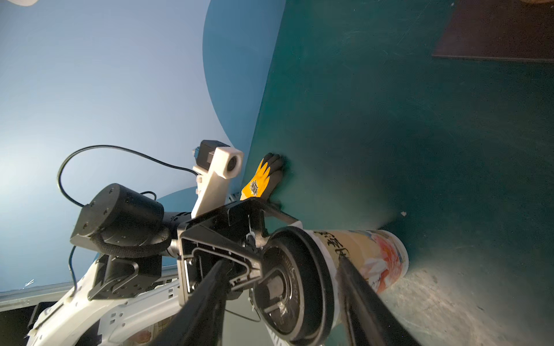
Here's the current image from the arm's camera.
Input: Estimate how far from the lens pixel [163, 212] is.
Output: 24.0 cm
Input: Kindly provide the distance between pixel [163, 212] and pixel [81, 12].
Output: 51.1 cm
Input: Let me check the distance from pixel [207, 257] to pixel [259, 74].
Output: 57.8 cm
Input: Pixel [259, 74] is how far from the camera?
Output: 62.9 cm
